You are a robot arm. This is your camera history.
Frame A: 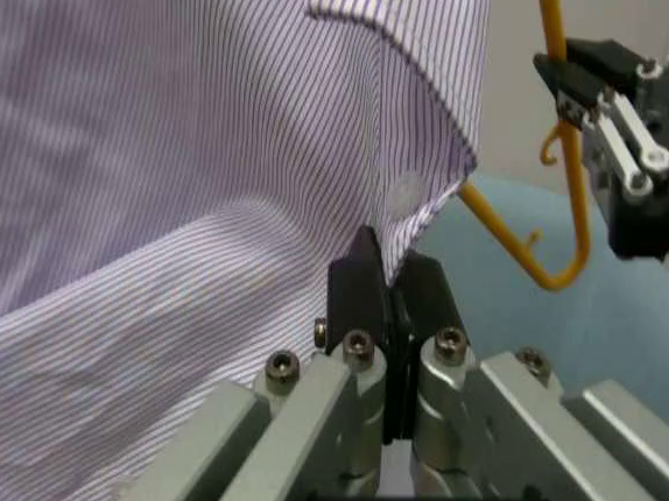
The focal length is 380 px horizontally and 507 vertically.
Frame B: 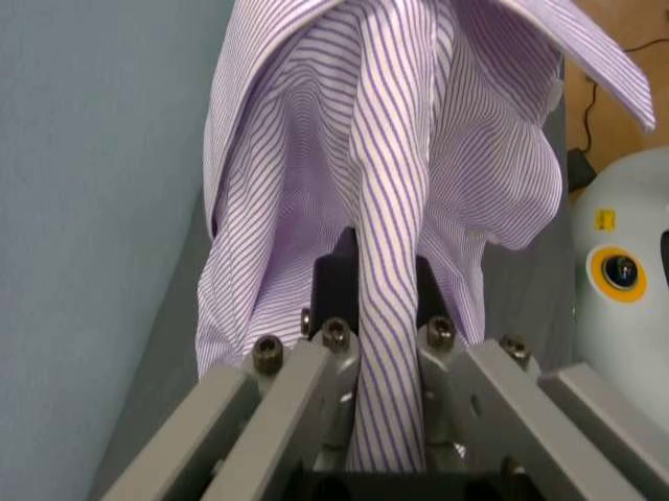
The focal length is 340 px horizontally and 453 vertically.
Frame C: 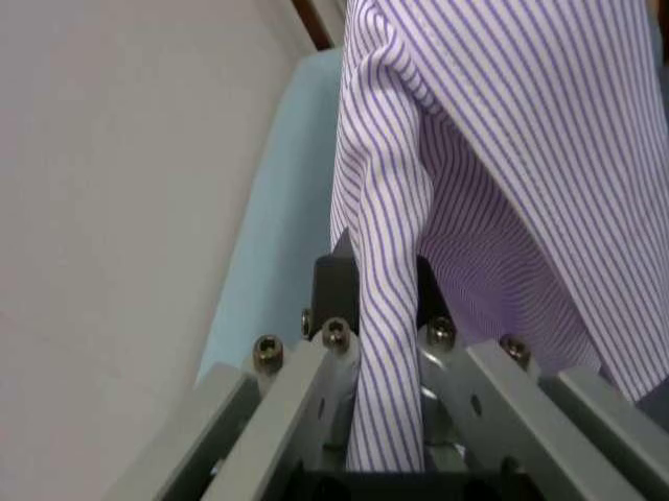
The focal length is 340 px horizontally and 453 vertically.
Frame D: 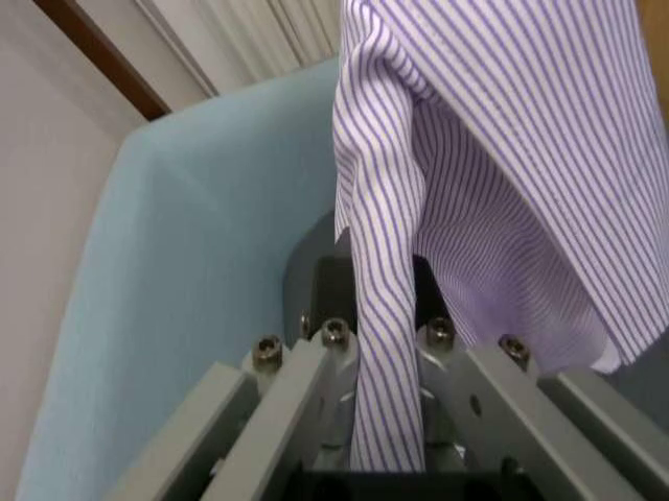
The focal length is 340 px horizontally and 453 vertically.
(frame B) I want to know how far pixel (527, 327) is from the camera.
roughly 405 mm
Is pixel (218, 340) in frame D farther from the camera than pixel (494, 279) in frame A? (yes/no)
no
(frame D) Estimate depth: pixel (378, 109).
roughly 114 mm
